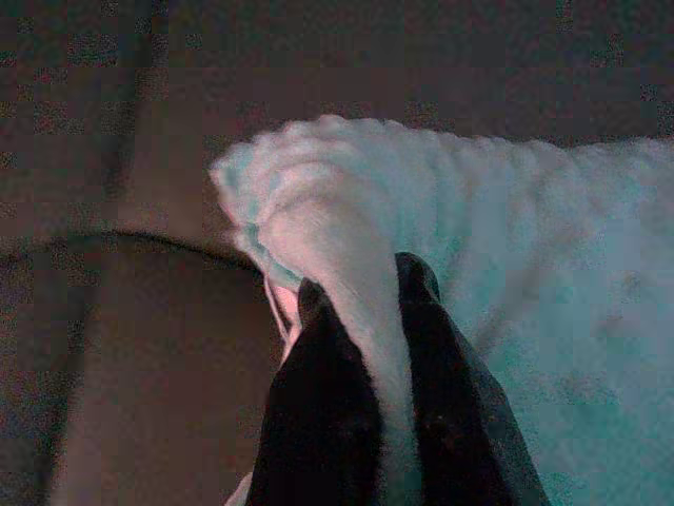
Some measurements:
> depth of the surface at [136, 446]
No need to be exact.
9 in
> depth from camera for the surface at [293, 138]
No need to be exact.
5 in
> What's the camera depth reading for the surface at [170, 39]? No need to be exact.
13 in
